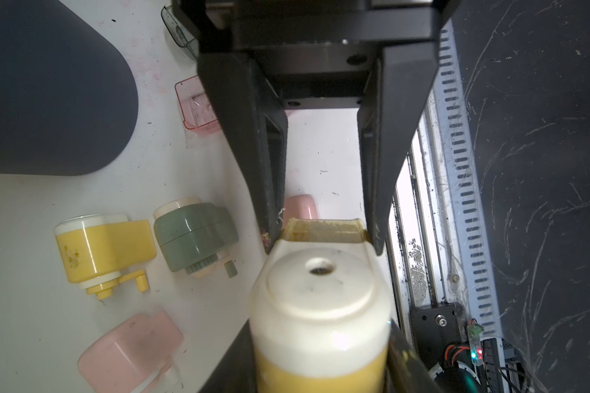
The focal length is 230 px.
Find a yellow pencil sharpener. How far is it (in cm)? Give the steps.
Position in the image: (102, 243)
Edges: (100, 214), (113, 286)
Apparent size = √((113 - 100)² + (286 - 214)²) = 73 px
Physical size ≈ 7.6 cm
Distance = focal length × physical size / apparent size = 230 × 7.6 / 73 = 23.9 cm
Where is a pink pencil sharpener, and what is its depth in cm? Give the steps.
Position in the image: (123, 365)
Edges: (114, 328), (153, 387)
Apparent size = √((153 - 114)² + (387 - 328)²) = 71 px
Physical size ≈ 7.5 cm
Distance = focal length × physical size / apparent size = 230 × 7.5 / 71 = 24.3 cm
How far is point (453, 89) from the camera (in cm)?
30.5
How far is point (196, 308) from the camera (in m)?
0.314
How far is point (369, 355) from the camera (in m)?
0.064
